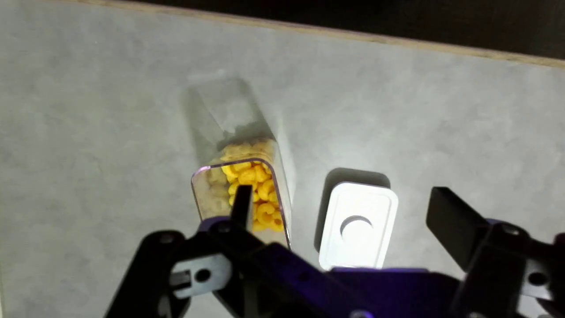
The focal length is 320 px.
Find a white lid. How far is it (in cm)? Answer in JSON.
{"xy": [363, 203], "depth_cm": 54.2}
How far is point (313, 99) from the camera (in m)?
0.497
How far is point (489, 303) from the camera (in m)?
0.073
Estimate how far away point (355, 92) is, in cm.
49.1
